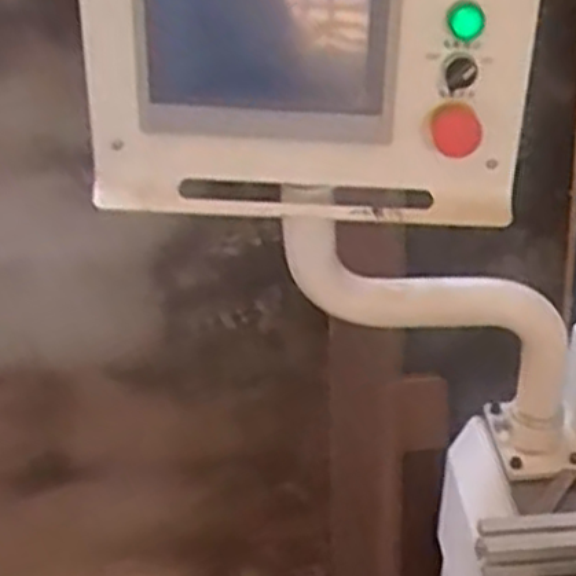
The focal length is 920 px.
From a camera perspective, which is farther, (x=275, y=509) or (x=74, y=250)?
(x=275, y=509)

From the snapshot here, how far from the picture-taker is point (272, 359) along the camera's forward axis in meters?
1.48

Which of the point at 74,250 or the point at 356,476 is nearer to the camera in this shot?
the point at 74,250

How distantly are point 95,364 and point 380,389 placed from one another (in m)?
0.45

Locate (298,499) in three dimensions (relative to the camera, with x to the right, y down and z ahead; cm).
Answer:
(2.1, 37.7, 163.8)

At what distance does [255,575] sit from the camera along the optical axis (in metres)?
1.74

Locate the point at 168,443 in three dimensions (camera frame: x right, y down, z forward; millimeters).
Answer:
(-198, 263, 1582)

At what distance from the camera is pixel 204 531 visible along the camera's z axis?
1.68 metres

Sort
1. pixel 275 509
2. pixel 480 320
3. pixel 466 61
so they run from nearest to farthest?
pixel 466 61
pixel 480 320
pixel 275 509

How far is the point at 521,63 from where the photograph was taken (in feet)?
2.39

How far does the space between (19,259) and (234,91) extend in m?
0.65

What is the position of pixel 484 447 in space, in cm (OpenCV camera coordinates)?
(21.5, 17.5, 98.5)

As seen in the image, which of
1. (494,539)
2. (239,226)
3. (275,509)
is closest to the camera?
(494,539)

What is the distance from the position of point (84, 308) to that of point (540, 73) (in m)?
0.73

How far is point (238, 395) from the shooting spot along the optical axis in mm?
1531

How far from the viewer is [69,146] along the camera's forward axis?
1.21 m

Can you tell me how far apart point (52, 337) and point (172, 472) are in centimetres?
34.5

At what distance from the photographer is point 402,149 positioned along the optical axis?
0.76 m

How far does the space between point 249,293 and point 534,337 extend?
22.63 inches

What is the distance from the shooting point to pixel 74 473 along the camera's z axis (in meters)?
1.60

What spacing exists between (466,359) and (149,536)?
0.67 metres

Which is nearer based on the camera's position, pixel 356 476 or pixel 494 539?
pixel 494 539

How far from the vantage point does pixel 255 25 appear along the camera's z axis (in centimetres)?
71.9
